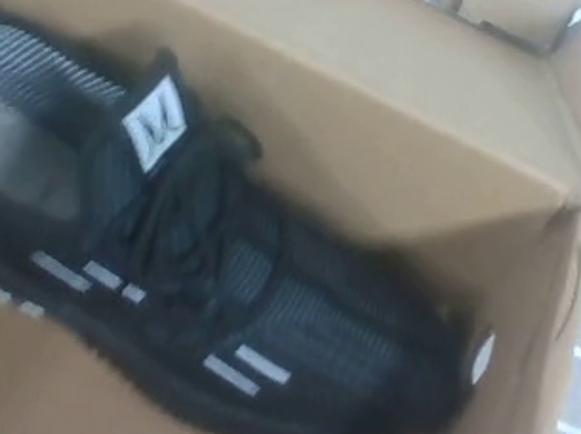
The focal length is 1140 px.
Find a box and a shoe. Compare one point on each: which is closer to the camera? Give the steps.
Box: pixel (437, 94), depth ≈ 46.8 cm
Shoe: pixel (77, 189), depth ≈ 41.7 cm
Compare the depths: 41.7 < 46.8
Closer to the camera: shoe
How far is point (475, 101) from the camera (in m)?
0.479
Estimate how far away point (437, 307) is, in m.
0.496
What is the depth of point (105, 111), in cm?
45.4
